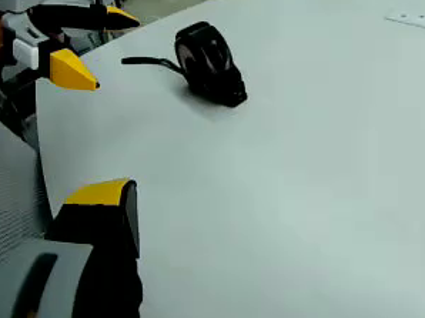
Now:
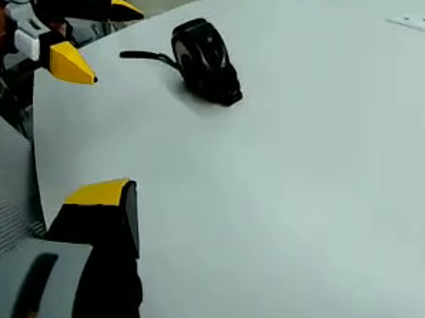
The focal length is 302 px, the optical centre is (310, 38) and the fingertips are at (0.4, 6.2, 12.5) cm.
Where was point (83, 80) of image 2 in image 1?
[85, 86]
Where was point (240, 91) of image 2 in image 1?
[245, 92]
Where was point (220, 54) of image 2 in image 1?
[224, 57]
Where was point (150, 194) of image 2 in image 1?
[152, 198]
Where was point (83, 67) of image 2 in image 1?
[85, 73]
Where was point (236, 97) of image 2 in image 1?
[240, 98]
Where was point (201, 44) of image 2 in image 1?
[206, 47]
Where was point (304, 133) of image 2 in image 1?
[309, 130]
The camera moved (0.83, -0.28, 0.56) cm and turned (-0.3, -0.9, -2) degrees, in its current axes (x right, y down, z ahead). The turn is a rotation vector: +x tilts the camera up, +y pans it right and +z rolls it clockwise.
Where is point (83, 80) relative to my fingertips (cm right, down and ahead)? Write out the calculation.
Match in image 1: (85, 86)
Lens distortion: too large to triangulate
Depth by eye ≈ 19.0 cm
Right of the camera ≈ -18.1 cm
Down from the camera ≈ 3.3 cm
From the fingertips = (right, down, depth) - fingertips = (-18.1, 3.3, 19.0) - (0.4, 6.2, 12.5) = (-18.5, -2.9, 6.5) cm
Between the fingers? no
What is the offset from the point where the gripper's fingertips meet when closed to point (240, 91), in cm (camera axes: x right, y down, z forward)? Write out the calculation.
Match in image 1: (245, 92)
Lens distortion: small
Corrected for the turn = (245, 92) rotated by (0.3, 0.9, 2) degrees = (248, 88)
Parallax in x = 248 - 240 = 8 px, too small to triangulate
Depth by eye ≈ 34.4 cm
Right of the camera ≈ -8.1 cm
Down from the camera ≈ 6.2 cm
From the fingertips = (right, down, depth) - fingertips = (-8.1, 6.2, 34.4) - (0.4, 6.2, 12.5) = (-8.5, 0.0, 21.9) cm
Between the fingers? no
